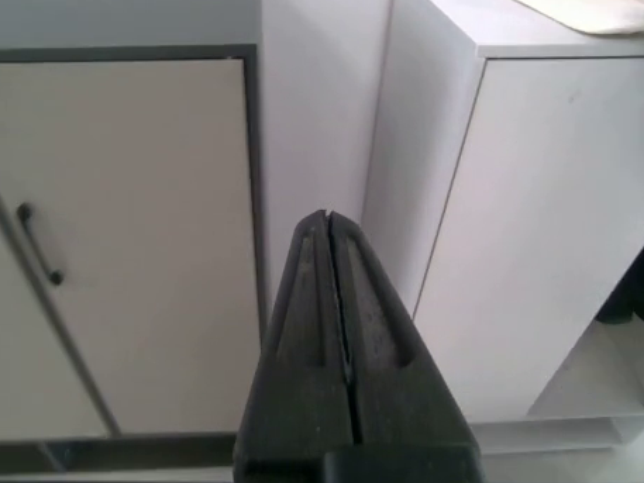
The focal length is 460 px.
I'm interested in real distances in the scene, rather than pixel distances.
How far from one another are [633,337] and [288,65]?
2.559ft

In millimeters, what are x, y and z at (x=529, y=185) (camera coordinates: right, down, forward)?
(186, -51, 437)

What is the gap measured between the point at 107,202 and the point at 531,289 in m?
0.466

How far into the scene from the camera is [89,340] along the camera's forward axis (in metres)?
0.544

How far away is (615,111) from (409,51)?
216 millimetres

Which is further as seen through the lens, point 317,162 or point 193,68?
point 317,162

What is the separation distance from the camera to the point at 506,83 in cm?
36.7

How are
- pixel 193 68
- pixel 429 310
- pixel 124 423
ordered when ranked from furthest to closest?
pixel 124 423
pixel 429 310
pixel 193 68

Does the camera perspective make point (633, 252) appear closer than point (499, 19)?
No

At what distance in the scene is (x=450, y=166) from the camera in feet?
1.386

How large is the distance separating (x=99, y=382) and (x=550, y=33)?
63.9 centimetres

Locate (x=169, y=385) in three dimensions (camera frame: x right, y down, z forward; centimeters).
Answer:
(-21.1, 19.8, 62.3)

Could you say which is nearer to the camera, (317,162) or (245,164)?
(245,164)

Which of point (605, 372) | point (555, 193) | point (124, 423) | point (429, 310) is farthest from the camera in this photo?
point (605, 372)

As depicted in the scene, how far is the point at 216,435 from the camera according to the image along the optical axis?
74.5cm

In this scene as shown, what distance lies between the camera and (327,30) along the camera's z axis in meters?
0.599

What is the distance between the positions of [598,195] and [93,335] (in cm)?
56.4

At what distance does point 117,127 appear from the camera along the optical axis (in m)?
0.361

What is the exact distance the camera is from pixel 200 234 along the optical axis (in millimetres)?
438

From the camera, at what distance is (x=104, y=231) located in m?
0.431

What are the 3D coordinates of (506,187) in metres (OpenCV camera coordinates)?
(0.166, -0.048, 0.436)

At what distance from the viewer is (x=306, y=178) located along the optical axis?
756 millimetres

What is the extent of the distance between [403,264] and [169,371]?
0.332 metres
